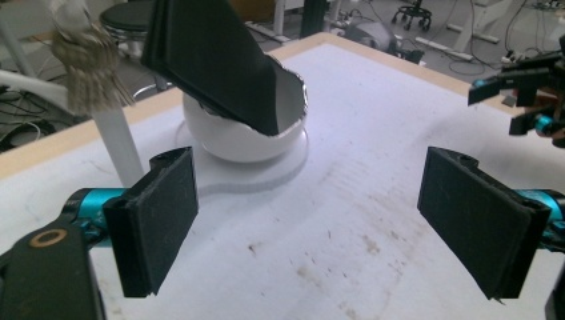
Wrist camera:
How much more remote from the camera is the surface at (341, 195) than the surface at (140, 283)?
A. 0.04 meters
B. 0.14 meters
C. 0.26 meters
D. 0.08 meters
Answer:
C
How much more remote from the camera is the surface at (377, 48) than the surface at (287, 211)?
A. 3.38 meters
B. 7.36 meters
C. 1.55 meters
D. 0.71 meters
Answer:
C
How much more remote from the camera is the surface at (495, 23) than the surface at (337, 34)?
A. 0.54 meters
B. 0.18 meters
C. 0.31 meters
Answer:
A
what is distance of the surface at (57, 74) to the camera
A. 1.64 meters
B. 0.89 meters
C. 0.48 meters
D. 3.02 meters
Answer:
A
Measure how far the surface at (377, 48) and the surface at (140, 283) are from each other.
A. 2.04 meters
B. 3.57 meters
Answer:
A
How far apart, point to point, are the surface at (57, 74) and the surface at (495, 23)?
A. 2.38 meters
B. 3.49 meters
C. 1.63 meters
D. 5.11 meters
Answer:
B
